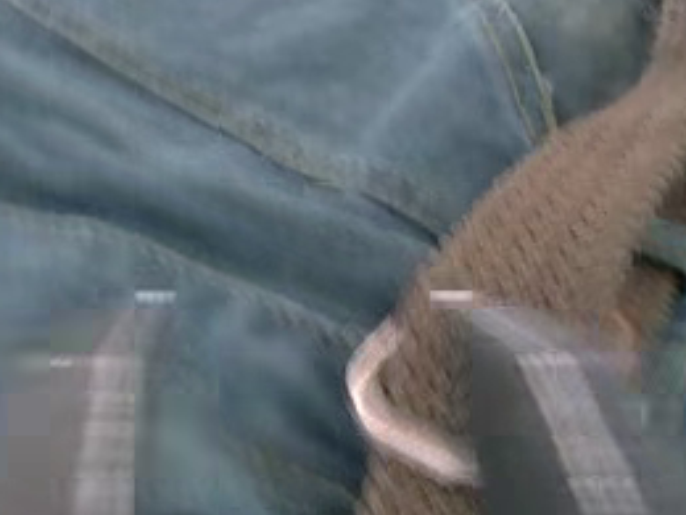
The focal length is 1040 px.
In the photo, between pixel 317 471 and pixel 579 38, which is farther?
pixel 579 38

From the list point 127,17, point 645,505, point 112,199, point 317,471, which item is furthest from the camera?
point 127,17

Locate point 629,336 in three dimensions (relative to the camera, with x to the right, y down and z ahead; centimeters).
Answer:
(5.7, 1.6, 21.6)

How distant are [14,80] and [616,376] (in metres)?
0.217

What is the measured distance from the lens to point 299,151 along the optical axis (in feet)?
0.869

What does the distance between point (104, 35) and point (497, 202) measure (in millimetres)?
132

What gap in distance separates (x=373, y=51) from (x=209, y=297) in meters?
0.119

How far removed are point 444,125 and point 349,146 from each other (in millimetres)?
25

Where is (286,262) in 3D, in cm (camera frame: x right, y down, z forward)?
(-1.3, 0.1, 23.2)

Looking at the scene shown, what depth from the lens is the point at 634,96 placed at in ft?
0.881

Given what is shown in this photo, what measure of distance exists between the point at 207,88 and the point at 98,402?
21.4 cm

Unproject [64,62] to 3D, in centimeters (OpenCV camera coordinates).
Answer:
(-7.6, -5.3, 27.7)

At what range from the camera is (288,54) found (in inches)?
11.92

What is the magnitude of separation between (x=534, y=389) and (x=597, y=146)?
16.6 cm

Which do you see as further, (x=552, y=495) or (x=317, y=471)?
(x=317, y=471)

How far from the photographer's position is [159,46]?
29.3 cm

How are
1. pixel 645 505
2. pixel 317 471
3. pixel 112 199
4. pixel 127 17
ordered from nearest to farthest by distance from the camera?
1. pixel 645 505
2. pixel 317 471
3. pixel 112 199
4. pixel 127 17

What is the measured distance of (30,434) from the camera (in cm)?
7.3

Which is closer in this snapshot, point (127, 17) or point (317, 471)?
point (317, 471)

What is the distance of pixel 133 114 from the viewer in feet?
0.876

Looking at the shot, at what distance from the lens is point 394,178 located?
25.6 centimetres

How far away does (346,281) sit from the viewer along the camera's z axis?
0.229m

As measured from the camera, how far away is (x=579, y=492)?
0.235 feet
